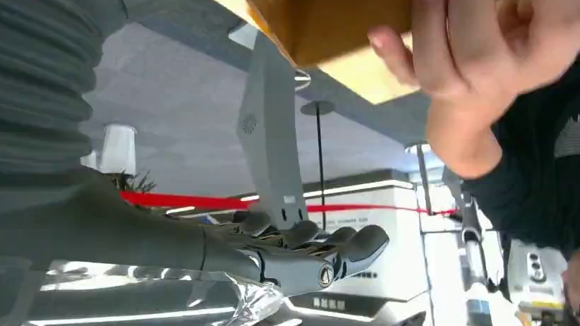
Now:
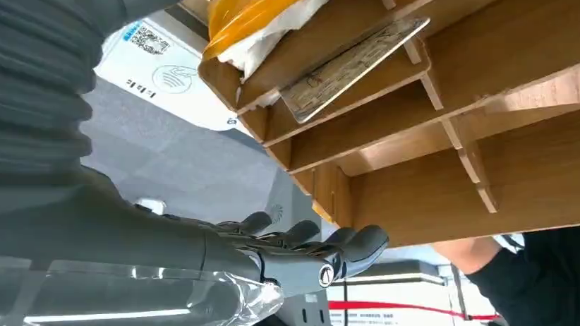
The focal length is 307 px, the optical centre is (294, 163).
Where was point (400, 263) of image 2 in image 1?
[372, 173]
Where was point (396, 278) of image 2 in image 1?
[370, 186]
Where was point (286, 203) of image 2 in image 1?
[259, 112]
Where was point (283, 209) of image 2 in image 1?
[256, 122]
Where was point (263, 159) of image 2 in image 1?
[232, 73]
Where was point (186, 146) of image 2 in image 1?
[146, 62]
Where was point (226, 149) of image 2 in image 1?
[191, 63]
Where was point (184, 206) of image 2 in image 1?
[155, 130]
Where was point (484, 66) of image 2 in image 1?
out of view
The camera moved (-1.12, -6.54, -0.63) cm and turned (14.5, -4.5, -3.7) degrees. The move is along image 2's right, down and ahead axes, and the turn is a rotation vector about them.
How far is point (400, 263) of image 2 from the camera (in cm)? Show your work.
Same point in image 1: (372, 173)
Lens distortion: small
Without the rotation = (372, 173) rotated by (-14.5, 4.5, 3.7) degrees = (399, 261)
Parallax in y = 261 - 263 = -2 px, too small to triangulate
Estimated depth ~ 504.9 cm
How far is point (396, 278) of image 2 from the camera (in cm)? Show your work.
Same point in image 1: (370, 186)
Lens distortion: small
Without the rotation = (370, 186) rotated by (-14.5, 4.5, 3.7) degrees = (397, 275)
Parallax in y = 275 - 278 = -3 px, too small to triangulate
Estimated depth ~ 496.6 cm
